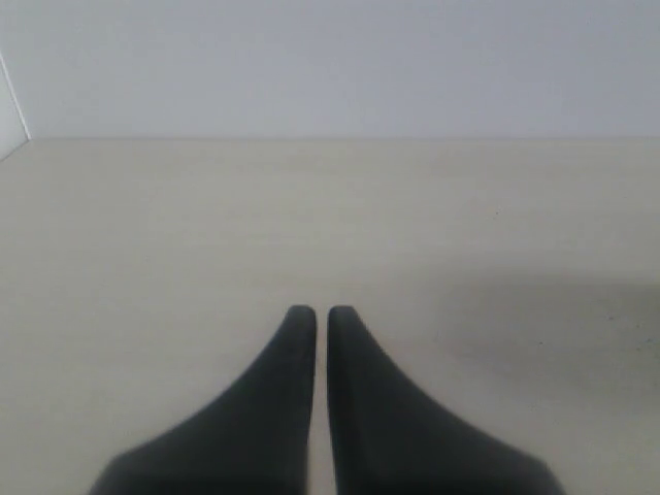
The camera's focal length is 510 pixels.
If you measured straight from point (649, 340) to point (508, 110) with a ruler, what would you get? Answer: Measured point to point, point (649, 340) and point (508, 110) are 369 mm apart.
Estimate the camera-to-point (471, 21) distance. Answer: The camera is separated from point (471, 21) by 596 mm.
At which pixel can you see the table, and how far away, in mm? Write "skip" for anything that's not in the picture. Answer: (156, 227), 515 mm
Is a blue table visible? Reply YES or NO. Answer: NO
